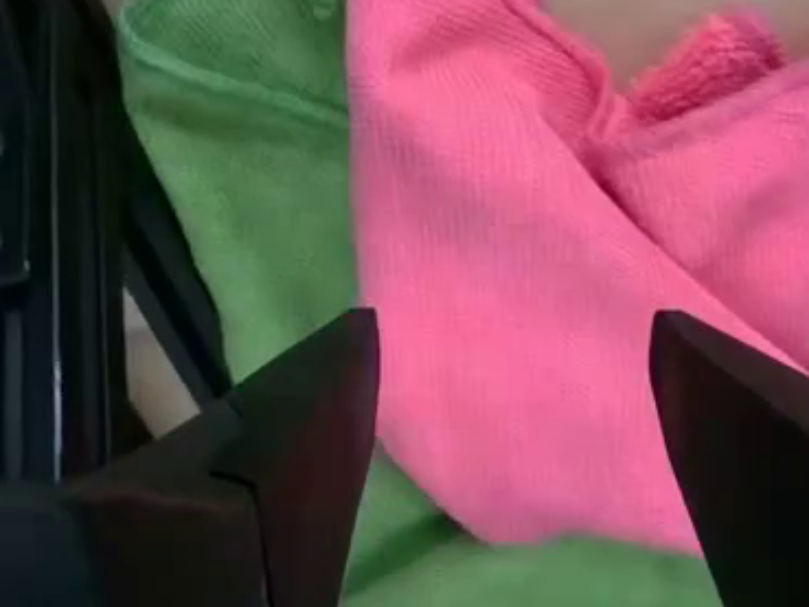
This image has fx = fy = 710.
Query: You're looking through the wrist camera. How would you move to aim straight at the green towel near <231, 27>? Measure in centimeters.
Result: left 6.5 centimetres; up 4.2 centimetres
Query: How far back from the lens is the green towel near <231, 27>? Measure in centimeters.
Result: 17.0 centimetres
